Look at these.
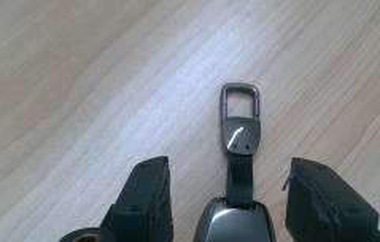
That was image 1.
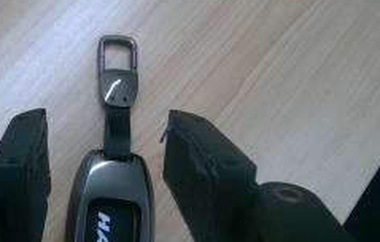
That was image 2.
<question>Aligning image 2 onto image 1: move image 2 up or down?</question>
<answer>down</answer>
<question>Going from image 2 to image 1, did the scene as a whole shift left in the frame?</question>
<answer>no</answer>
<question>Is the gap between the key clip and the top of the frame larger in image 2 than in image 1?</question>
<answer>no</answer>
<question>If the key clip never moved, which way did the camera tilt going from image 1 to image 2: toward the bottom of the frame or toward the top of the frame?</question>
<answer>toward the bottom of the frame</answer>
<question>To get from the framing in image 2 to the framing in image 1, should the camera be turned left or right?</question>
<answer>left</answer>
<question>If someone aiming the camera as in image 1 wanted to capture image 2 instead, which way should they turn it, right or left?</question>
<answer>right</answer>
